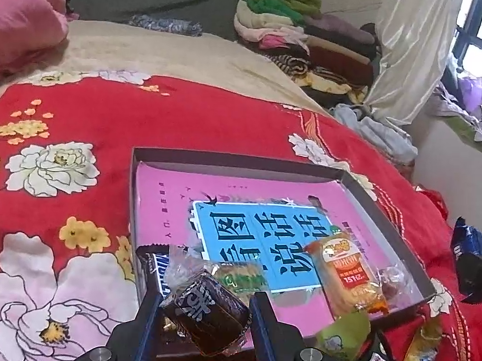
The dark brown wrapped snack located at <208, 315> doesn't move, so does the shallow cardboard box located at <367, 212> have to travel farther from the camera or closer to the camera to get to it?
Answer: closer
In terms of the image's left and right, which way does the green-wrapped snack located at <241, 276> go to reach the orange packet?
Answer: right
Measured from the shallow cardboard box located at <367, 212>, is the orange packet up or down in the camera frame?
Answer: down
